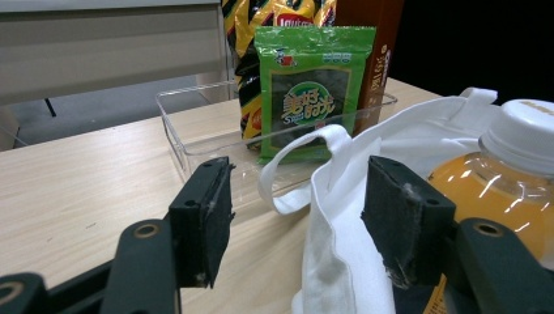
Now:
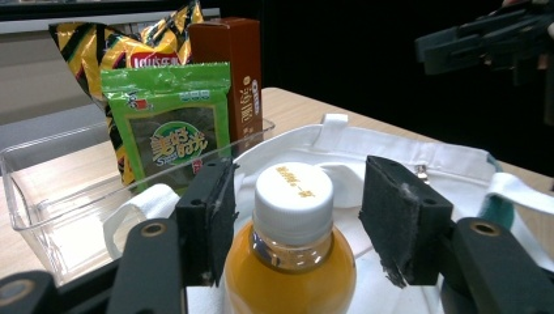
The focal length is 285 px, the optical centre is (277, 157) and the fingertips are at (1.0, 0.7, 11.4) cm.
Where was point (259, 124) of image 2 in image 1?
[380, 98]
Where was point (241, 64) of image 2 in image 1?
[383, 31]
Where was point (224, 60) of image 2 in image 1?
[370, 25]
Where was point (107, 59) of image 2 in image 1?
[257, 18]
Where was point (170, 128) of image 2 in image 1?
[304, 88]
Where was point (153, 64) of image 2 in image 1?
[295, 26]
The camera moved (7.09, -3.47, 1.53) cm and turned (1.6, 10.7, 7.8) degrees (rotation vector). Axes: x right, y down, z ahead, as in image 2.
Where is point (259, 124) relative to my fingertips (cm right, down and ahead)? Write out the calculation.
Same point in image 1: (380, 98)
Lens distortion: small
With the camera's turn undone = (380, 98) rotated by (-1.6, -10.7, -7.8) degrees = (315, 99)
Disparity in x = 315 - 259 = 56 px
Pixels from centre = 315 - 277 = 38 px
Depth = (focal length * move right - pixels from centre * move ahead) / disparity = (285 * 7.09 - 38 * 1.53) / 56 = (2020.65 - 58.14) / 56 = 1962.51 / 56 = 35.0 cm
Right of the camera: about -2.2 cm
Down from the camera: about -3.9 cm
From the fingertips = (right, down, depth) - fingertips = (-2.2, -3.9, 35.0) - (1.0, 0.7, 11.4) = (-3.2, -4.6, 23.6) cm
Would closing now pinch that exact spot? no
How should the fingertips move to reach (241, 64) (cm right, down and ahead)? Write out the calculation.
Same point in image 1: (383, 31)
Lens distortion: small
With the camera's turn undone = (383, 31) rotated by (-1.6, -10.7, -7.8) degrees = (309, 37)
Disparity in x = 309 - 241 = 68 px
Pixels from centre = 309 - 277 = 32 px
Depth = (focal length * move right - pixels from centre * move ahead) / disparity = (285 * 7.09 - 32 * 1.53) / 68 = (2020.65 - 48.96) / 68 = 1971.69 / 68 = 29.0 cm
Right of the camera = (x - centre x) * depth / focal length = (241 - 277) * 29.0 / 285 = -3.7 cm
Down from the camera = (y - centre y) * depth / focal length = (64 - 157) * 29.0 / 285 = -9.5 cm
From the fingertips = (right, down, depth) - fingertips = (-3.7, -9.5, 29.0) - (1.0, 0.7, 11.4) = (-4.7, -10.2, 17.6) cm
Would closing now pinch that exact spot? no
